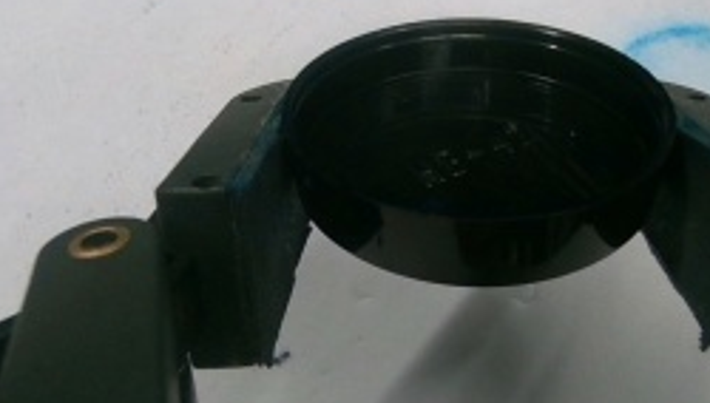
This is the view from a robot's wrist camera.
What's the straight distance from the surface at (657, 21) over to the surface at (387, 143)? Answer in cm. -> 10.1 centimetres
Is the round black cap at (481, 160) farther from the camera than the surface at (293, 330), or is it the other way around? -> the surface at (293, 330)
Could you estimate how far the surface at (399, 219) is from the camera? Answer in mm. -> 76 millimetres
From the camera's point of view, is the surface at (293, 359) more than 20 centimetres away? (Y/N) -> N
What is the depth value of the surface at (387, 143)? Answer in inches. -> 4.2 inches
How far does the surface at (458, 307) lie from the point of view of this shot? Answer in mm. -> 136 millimetres
